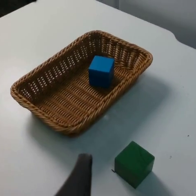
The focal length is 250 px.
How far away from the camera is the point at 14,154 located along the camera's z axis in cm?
48.8

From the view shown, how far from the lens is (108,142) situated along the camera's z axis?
0.504 meters

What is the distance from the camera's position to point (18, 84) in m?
0.529

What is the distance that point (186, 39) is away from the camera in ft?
2.568

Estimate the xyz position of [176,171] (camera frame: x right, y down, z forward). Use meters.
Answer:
(0.143, 0.133, 0.460)

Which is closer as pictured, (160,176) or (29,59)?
(160,176)

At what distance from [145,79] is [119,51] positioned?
9.8 centimetres

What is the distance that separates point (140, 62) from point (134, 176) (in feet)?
0.961

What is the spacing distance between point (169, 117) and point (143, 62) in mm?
136

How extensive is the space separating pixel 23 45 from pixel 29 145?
35.8 centimetres

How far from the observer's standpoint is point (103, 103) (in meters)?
0.487

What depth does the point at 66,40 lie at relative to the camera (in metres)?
0.748

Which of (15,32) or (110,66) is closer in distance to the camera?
(110,66)

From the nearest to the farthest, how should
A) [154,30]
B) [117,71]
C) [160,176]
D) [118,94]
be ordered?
1. [160,176]
2. [118,94]
3. [117,71]
4. [154,30]

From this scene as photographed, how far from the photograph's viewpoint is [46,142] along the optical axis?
19.90 inches

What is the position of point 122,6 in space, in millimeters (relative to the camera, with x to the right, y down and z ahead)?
(85, -322, 898)

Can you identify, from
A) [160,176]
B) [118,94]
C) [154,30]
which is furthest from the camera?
[154,30]

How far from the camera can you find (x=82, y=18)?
832mm

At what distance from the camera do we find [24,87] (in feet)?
1.780

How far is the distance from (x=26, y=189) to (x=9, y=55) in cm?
41.1

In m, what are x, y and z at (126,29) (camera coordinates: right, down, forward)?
(0.088, -0.212, 0.780)

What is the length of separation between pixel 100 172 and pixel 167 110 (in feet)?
0.683

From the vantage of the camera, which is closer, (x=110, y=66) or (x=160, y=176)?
(x=160, y=176)
